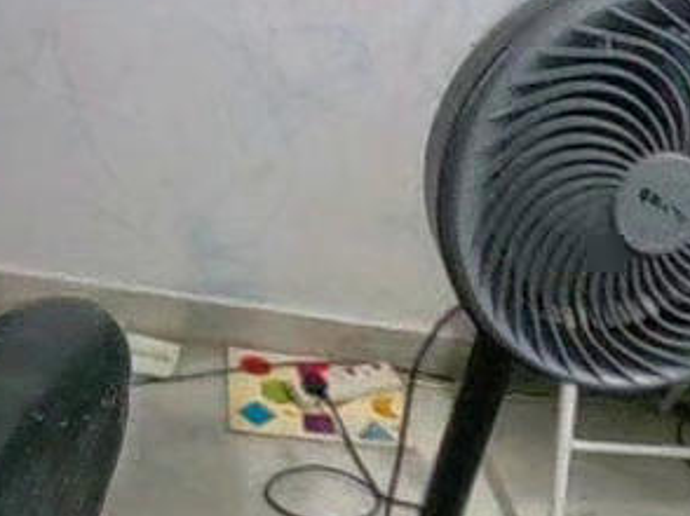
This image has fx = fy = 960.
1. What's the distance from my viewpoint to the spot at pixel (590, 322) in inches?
24 in.
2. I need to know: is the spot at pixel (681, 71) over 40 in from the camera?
No.
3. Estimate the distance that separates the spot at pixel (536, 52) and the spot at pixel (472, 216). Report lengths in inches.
4 in.
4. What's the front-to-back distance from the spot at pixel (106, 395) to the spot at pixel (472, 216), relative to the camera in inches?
19 in.
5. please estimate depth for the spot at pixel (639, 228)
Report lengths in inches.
23 in.
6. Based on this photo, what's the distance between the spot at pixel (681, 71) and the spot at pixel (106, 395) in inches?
21 in.
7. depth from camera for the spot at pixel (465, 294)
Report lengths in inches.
23 in.
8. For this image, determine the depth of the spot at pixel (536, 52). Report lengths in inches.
21 in.
